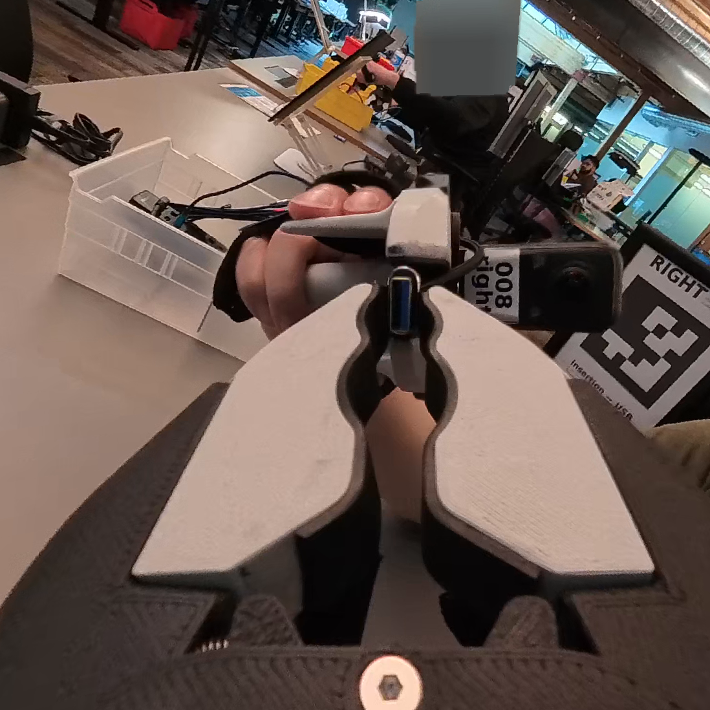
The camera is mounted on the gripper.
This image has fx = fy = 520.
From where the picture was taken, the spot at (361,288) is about 12.1 cm away.
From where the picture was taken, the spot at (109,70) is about 322.6 cm away.
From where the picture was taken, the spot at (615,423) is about 8.2 cm away.
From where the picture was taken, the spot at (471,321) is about 10.8 cm away.
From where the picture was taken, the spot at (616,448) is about 7.8 cm away.
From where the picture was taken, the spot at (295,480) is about 7.8 cm away.
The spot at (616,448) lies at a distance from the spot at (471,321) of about 4.0 cm.
